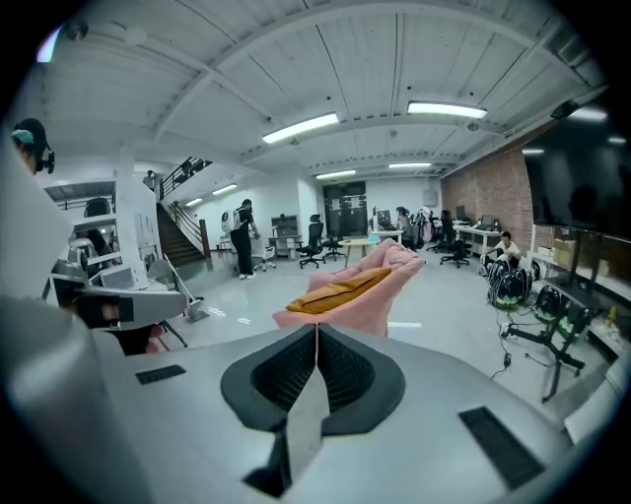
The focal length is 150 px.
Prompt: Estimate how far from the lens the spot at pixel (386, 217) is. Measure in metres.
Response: It's roughly 2.673 metres from the lens.

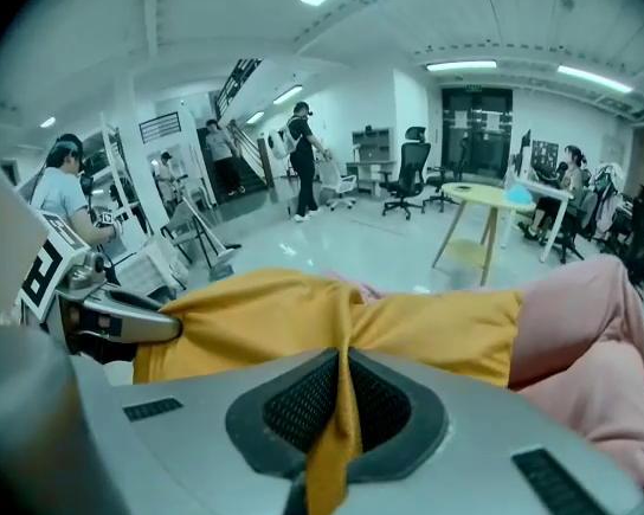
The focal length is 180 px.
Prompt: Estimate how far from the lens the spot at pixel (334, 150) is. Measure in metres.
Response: It's roughly 3.759 metres from the lens.

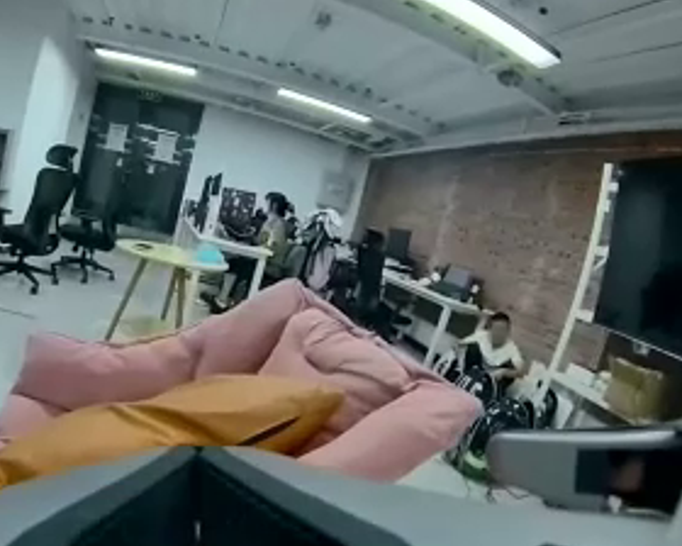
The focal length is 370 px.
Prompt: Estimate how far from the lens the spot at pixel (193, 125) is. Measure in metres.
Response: It's roughly 4.440 metres from the lens.

